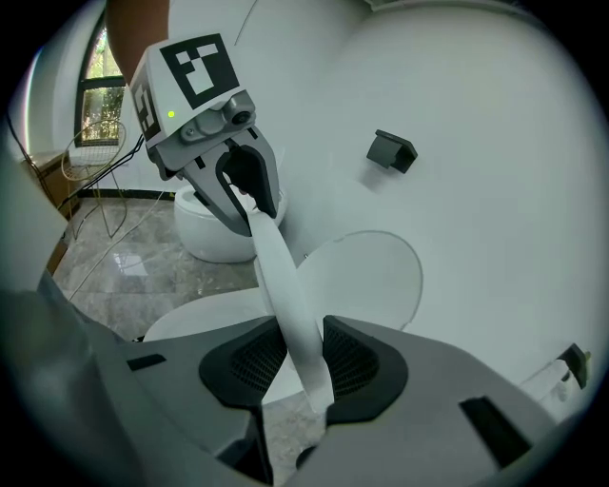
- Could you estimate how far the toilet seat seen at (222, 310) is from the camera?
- 16 inches
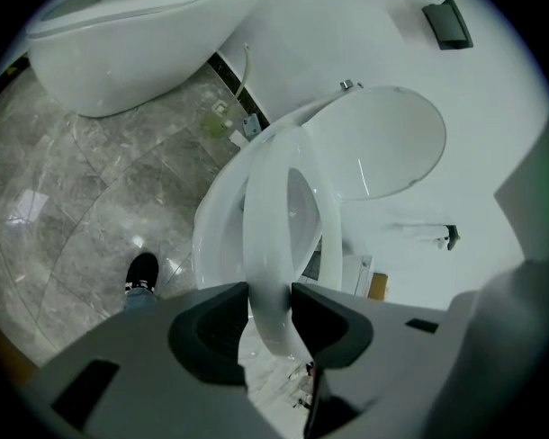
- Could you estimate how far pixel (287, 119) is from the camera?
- 13 inches
